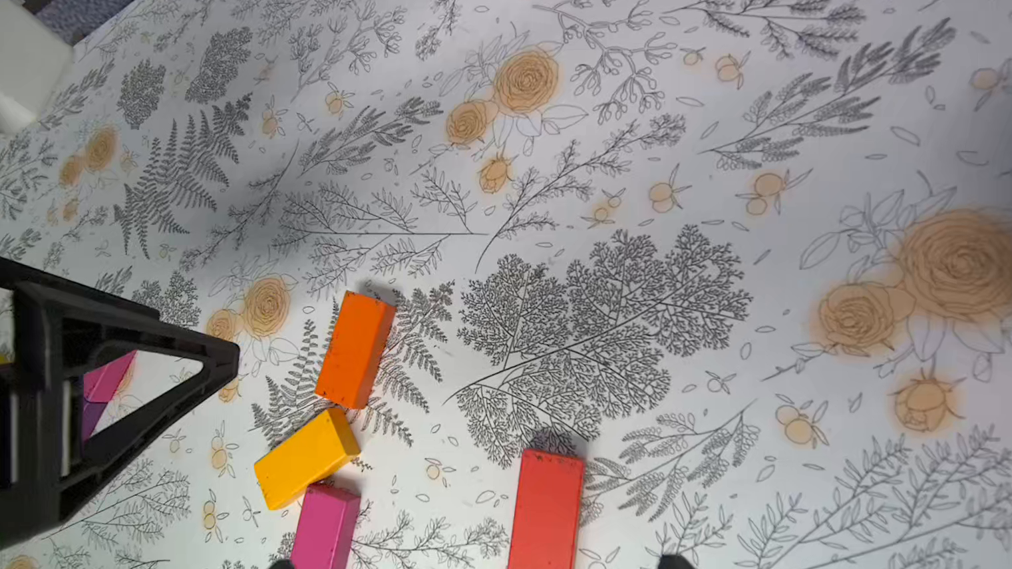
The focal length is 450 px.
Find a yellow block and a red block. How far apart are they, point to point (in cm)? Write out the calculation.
Yellow block: at (314, 453), depth ≈ 25.7 cm
Red block: at (549, 489), depth ≈ 21.1 cm
Difference across the image ≈ 12.7 cm
Depth difference = 25.7 − 21.1 = 4.6 cm
Straight-line distance = √(difference across the image² + depth difference²) = √(12.7² + 4.6²) = 13.5 cm
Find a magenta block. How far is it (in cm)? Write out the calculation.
Pixel: (331, 506)
Edge pixels: (293, 546), (347, 558)
Size in the image = √((347 − 293)² + (558 − 546)²) = 55 px
True size ≈ 3.1 cm
Depth = focal length × true size ÷ size in the image = 450 × 3.1 ÷ 55 = 25.4 cm
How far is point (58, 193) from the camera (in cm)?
41.2
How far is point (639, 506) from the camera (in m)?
0.210
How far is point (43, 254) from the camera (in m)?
0.404
